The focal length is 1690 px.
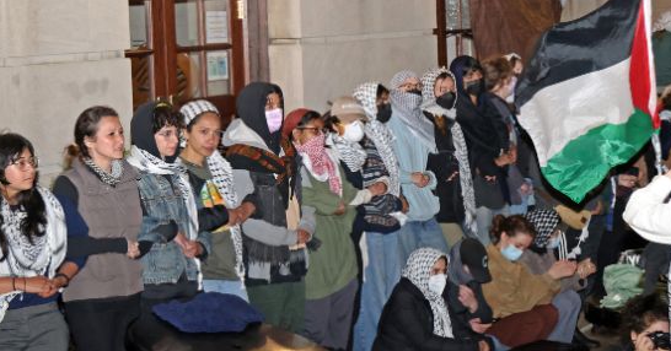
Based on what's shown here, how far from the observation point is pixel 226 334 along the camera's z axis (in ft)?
25.7

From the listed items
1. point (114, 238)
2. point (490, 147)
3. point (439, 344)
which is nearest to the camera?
point (114, 238)

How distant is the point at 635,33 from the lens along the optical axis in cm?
941

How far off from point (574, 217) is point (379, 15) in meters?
2.62

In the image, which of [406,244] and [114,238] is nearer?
[114,238]

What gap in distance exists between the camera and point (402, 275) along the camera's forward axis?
33.2 ft

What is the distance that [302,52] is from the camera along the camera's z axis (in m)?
13.3

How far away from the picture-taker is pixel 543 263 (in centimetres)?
1127

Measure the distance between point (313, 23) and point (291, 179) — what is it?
347cm

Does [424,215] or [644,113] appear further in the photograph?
[424,215]

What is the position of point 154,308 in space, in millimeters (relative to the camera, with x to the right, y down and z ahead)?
(-854, 630, 8035)

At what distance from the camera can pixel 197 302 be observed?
26.0 feet

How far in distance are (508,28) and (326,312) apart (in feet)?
16.4

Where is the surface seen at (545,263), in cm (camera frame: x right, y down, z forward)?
(140, 59, 1128)

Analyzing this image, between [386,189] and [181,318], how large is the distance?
332cm

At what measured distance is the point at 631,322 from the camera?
873cm

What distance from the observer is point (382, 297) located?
11145mm

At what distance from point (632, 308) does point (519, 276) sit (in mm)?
2162

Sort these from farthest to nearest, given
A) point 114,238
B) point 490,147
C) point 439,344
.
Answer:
1. point 490,147
2. point 439,344
3. point 114,238

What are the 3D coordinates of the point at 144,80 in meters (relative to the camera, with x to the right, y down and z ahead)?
(-1.34, -0.67, 12.05)

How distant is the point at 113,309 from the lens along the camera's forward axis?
8230 millimetres

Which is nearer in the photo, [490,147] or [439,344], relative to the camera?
[439,344]

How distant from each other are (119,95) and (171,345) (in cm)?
395
